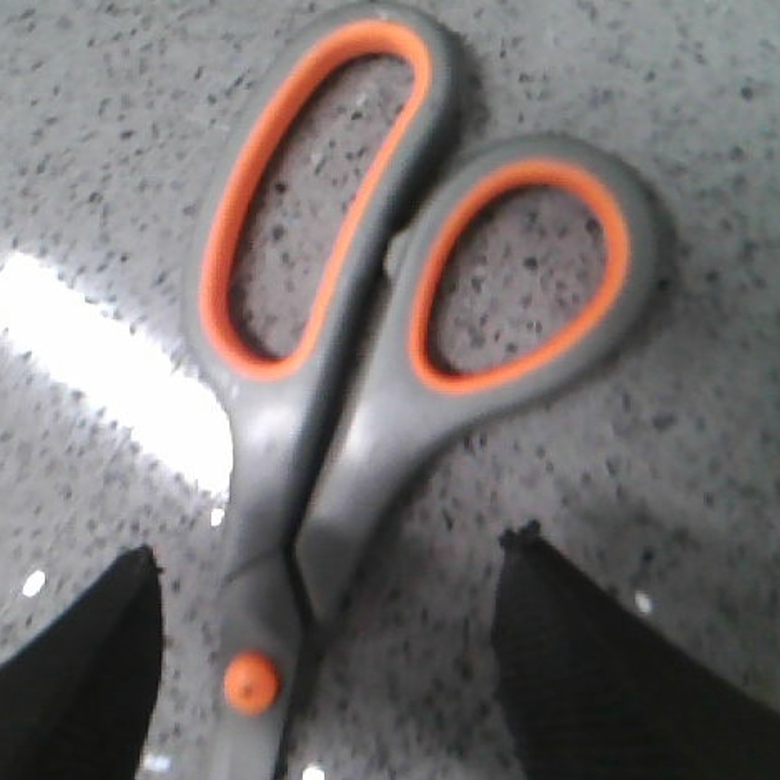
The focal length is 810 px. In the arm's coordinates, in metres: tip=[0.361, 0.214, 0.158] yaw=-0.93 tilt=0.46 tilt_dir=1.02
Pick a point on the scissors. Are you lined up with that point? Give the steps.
Scissors: at (323, 461)
Where the gripper would land: (366, 571)
Error right in the picture ≈ -0.007 m
Error up in the picture ≈ 0.019 m
Picture right, in the arm's axes = (cos(yaw), sin(yaw)) = (cos(-0.93), sin(-0.93)) = (0.598, -0.802)
Picture up, in the arm's axes = (-sin(yaw), cos(yaw)) = (0.802, 0.598)
Move = error right × picture right + error up × picture up = -0.007 × (0.598, -0.802) + 0.019 × (0.802, 0.598) = (0.011, 0.017) m
Goal = tip + move = (0.361, 0.214) + (0.011, 0.017) = (0.372, 0.231) m
Length of the move = √(0.011² + 0.017²) = 0.02025 m
Lined up (within 0.02 m)? 0.02025 ≥ 0.02, so no
